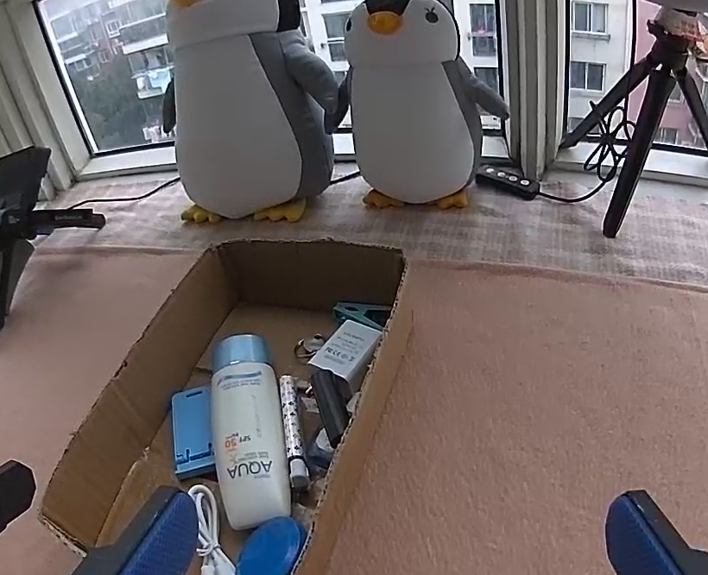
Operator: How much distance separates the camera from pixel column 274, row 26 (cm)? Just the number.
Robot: 47.2
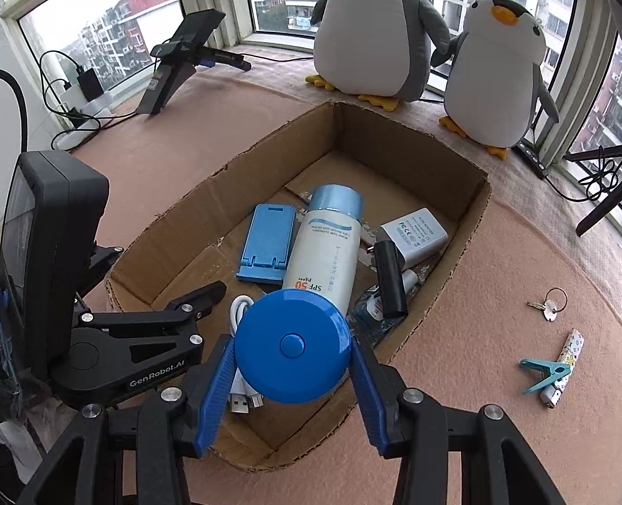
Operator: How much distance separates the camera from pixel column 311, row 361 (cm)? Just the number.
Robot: 10.4
